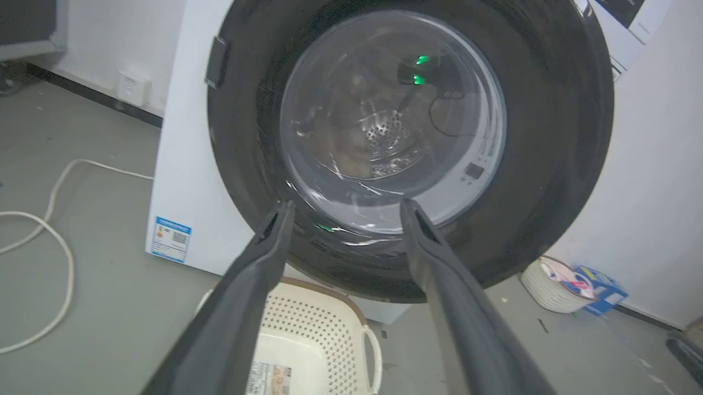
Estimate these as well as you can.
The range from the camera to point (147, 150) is 853 mm.
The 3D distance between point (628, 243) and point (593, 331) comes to 494 mm.
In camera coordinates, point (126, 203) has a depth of 667 mm.
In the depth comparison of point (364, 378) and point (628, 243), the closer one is point (364, 378).
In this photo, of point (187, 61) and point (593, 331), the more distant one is point (593, 331).
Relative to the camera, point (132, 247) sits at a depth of 584 mm.
